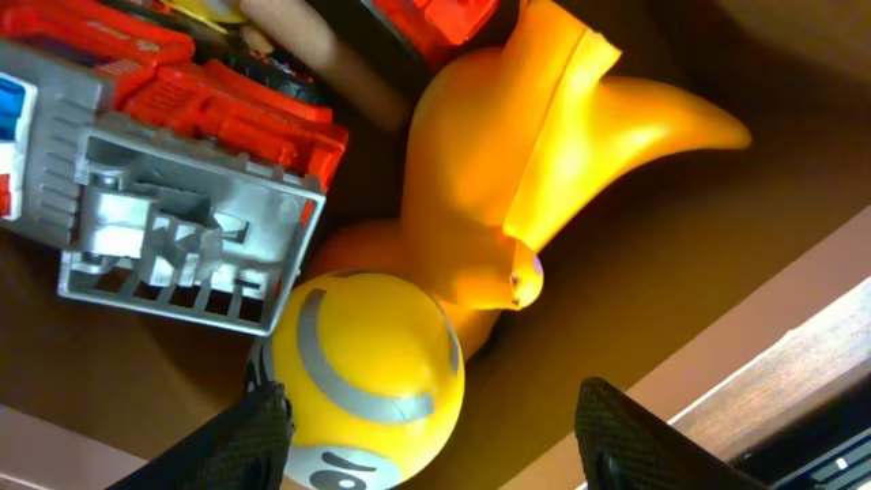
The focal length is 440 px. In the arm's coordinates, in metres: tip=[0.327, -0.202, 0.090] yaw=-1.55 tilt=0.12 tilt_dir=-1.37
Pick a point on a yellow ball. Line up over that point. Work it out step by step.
Yellow ball: pixel (361, 353)
Spot straight below the gripper: (424, 344)
Offset right in the image ≈ -0.015 m
Offset up in the image ≈ 0.000 m
Image right, in the arm's axes = (cos(yaw), sin(yaw)) = (cos(-1.55), sin(-1.55)) = (0.021, -1.000)
Image up, in the arm's axes = (-sin(yaw), cos(yaw)) = (1.000, 0.021)
Move = offset right × image right + offset up × image up = -0.015 × (0.021, -1.000) + 0.000 × (1.000, 0.021) = (0.000, 0.015) m
Target = tip + move = (0.327, -0.202) + (0.000, 0.015) = (0.327, -0.187) m
Distance to move = √(0.000² + 0.015²) = 0.015 m
Already lined up (within 0.02 m)? 0.015 < 0.02, so yes
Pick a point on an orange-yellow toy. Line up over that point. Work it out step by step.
Orange-yellow toy: pixel (534, 128)
Spot straight below the gripper: (424, 344)
Offset right in the image ≈ 0.030 m
Offset up in the image ≈ 0.050 m
Image right, in the arm's axes = (cos(yaw), sin(yaw)) = (cos(-1.55), sin(-1.55)) = (0.021, -1.000)
Image up, in the arm's axes = (-sin(yaw), cos(yaw)) = (1.000, 0.021)
Move = offset right × image right + offset up × image up = 0.030 × (0.021, -1.000) + 0.050 × (1.000, 0.021) = (0.051, -0.029) m
Target = tip + move = (0.327, -0.202) + (0.051, -0.029) = (0.378, -0.231) m
Distance to move = √(0.051² + (-0.029)²) = 0.059 m
Already lined up (within 0.02 m)? 0.059 ≥ 0.02, so no
